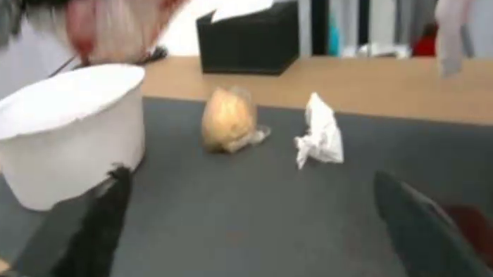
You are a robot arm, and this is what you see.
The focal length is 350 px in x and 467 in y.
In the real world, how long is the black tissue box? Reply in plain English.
Estimated 21.9 cm.
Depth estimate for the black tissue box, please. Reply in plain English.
Approximately 71.4 cm.
